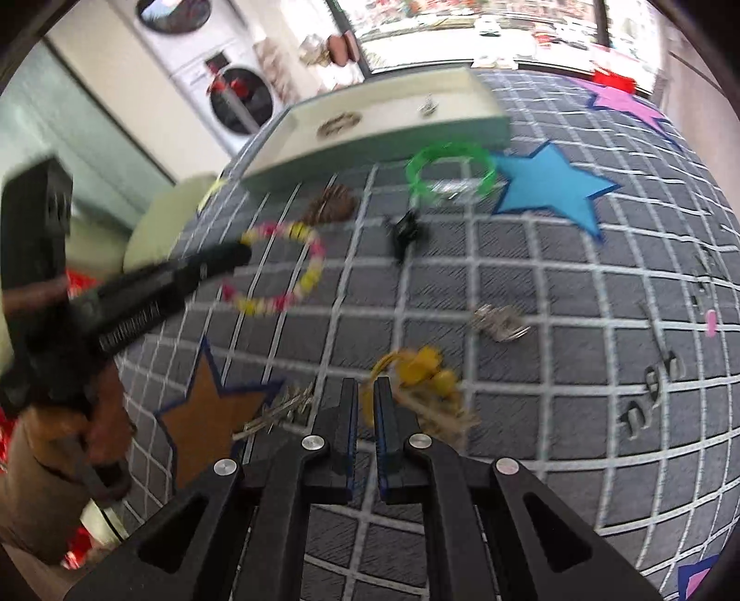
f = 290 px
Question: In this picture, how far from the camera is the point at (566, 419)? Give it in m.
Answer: ~0.111 m

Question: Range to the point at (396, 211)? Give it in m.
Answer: ~0.212 m

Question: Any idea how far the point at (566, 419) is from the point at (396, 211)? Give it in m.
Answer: ~0.186 m

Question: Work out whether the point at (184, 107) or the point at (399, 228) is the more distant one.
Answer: the point at (184, 107)

